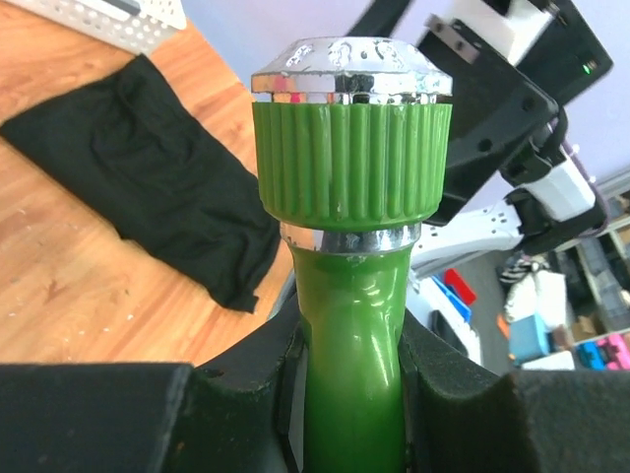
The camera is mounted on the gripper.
Q: For this image, determine the depth of point (575,45). A rough figure will do.
A: 277 mm
Q: Are the camera and point (420,109) less than 100 mm apart?
A: yep
Q: From point (459,336), how far is point (448,53)? A rough figure will do.
A: 846 mm
Q: At what distance from the camera does point (257,63) appear? A rough figure will do.
A: 814 mm
Q: Which one's nearer, point (183,225) or point (448,53)?
A: point (448,53)
Q: distance camera point (459,336)
A rough figure will do.
A: 990 mm
Q: Determine whether point (450,51) is located at a distance greater than 100 mm from the camera.
A: yep
Q: How far is point (420,109) to point (257,63)? A rough figure will do.
A: 818 mm
